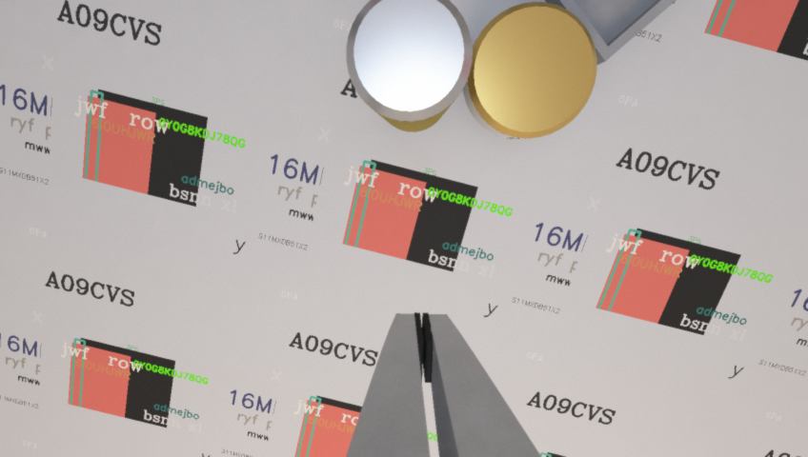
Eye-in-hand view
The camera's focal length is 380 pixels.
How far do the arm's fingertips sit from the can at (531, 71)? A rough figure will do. 7 in
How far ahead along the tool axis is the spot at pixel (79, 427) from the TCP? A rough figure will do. 7 in
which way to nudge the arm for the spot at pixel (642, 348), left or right right
